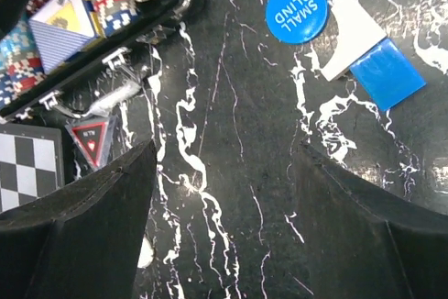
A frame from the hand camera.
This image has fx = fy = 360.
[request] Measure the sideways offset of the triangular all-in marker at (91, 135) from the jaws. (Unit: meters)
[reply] Left: 0.147 m.
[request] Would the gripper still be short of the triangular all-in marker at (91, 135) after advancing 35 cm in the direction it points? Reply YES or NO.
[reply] NO.
